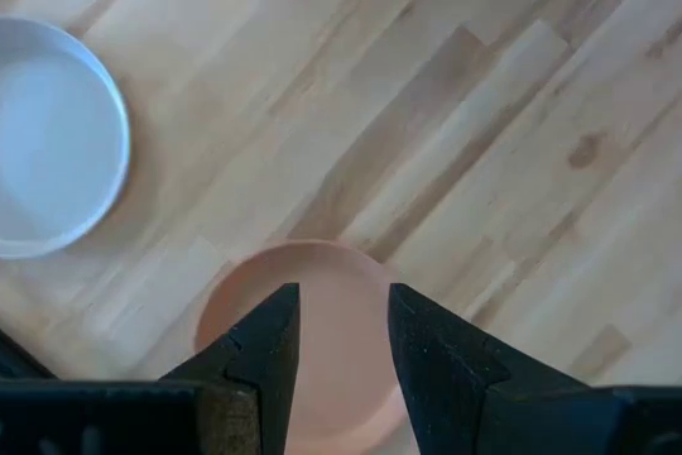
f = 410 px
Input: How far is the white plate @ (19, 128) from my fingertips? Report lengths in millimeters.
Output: Roughly 350 mm
